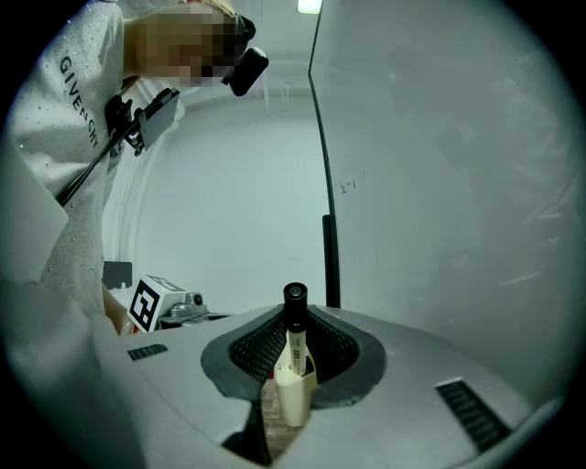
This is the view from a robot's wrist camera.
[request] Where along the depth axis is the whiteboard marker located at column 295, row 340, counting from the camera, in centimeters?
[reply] 10.2 centimeters
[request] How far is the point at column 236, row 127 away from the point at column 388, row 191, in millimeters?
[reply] 2225 millimeters
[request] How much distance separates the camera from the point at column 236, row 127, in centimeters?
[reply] 156.7 centimeters
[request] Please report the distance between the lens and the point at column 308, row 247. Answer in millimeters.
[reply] 1376 millimeters
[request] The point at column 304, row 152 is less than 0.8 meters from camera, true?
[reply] No
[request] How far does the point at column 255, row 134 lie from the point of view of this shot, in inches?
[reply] 61.2 inches
